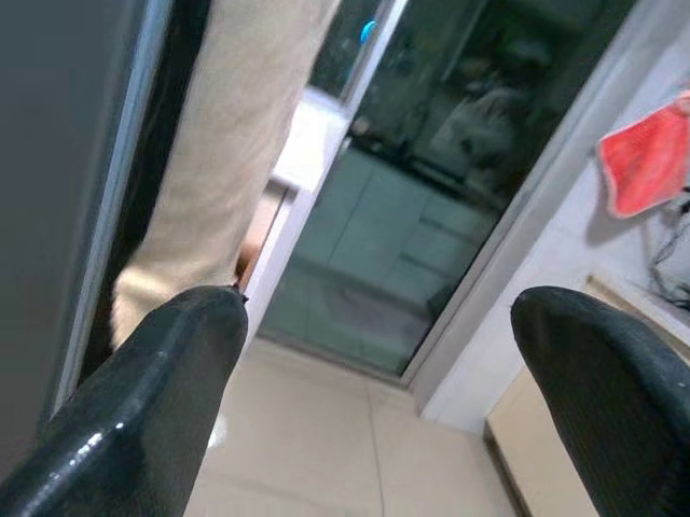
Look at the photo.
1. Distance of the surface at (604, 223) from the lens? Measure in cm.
114
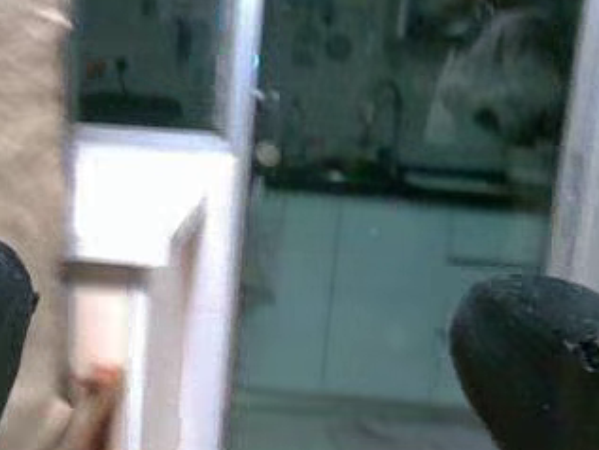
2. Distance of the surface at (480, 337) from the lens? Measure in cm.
10
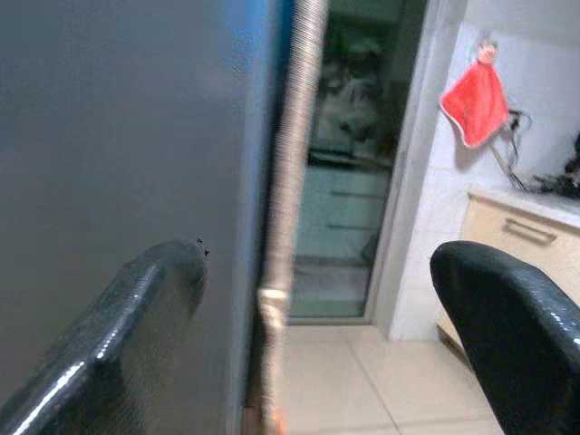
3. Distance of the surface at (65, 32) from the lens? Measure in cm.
20
